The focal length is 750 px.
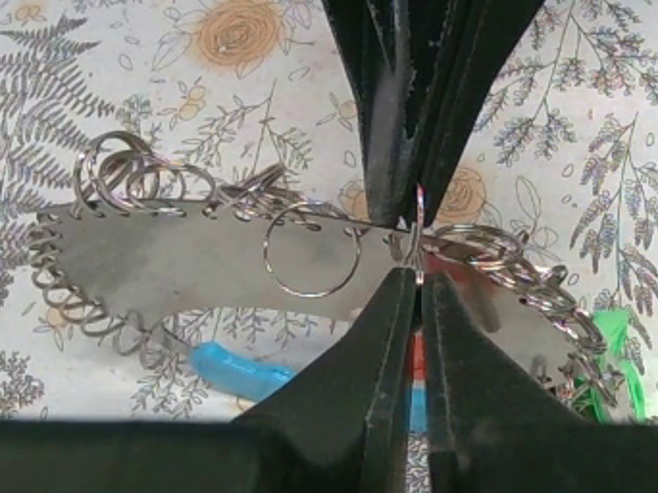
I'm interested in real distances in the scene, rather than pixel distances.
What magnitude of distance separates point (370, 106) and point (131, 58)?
0.803 feet

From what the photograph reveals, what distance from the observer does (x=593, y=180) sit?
0.957ft

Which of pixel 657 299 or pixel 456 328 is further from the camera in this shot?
pixel 657 299

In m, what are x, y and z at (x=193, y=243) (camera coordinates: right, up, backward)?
(-0.035, 0.001, -0.203)

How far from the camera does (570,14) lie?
326mm

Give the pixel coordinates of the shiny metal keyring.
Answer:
(310, 249)

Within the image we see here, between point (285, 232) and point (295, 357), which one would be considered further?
point (295, 357)

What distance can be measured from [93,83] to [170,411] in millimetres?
170

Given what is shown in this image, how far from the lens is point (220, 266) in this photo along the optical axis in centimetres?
20.8

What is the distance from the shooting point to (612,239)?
28.0cm

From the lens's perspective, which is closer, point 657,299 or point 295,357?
point 657,299

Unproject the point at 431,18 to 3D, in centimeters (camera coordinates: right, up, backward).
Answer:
(1.8, 4.1, -12.9)

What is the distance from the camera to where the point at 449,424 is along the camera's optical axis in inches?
2.98

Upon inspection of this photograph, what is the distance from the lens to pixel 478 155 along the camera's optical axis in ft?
1.014

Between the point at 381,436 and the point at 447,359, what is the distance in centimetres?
2.5

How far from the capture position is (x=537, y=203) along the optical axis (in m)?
0.294

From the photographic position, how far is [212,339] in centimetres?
30.5

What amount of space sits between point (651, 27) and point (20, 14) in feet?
1.053
